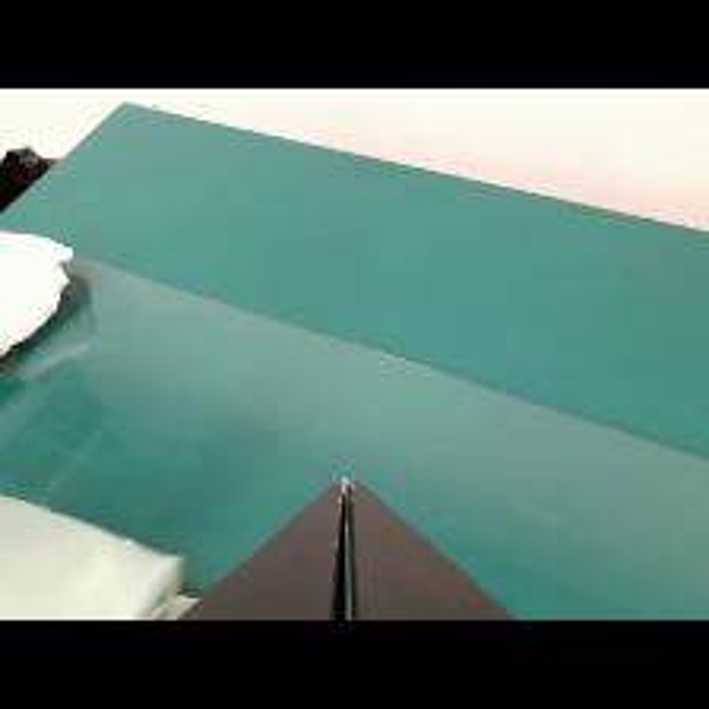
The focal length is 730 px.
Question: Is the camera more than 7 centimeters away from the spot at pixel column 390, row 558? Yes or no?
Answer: yes

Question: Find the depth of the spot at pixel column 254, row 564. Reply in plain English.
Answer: The depth at the spot at pixel column 254, row 564 is 12.3 centimeters.

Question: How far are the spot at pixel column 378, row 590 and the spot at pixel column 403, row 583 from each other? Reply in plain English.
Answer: Going straight from the spot at pixel column 378, row 590 to the spot at pixel column 403, row 583 covers 0.4 centimeters.

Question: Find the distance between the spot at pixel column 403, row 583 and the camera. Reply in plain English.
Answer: The distance between the lens and the spot at pixel column 403, row 583 is 11.6 centimeters.

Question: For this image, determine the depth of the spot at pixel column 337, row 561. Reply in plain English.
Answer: The spot at pixel column 337, row 561 is at a depth of 12.5 centimeters.

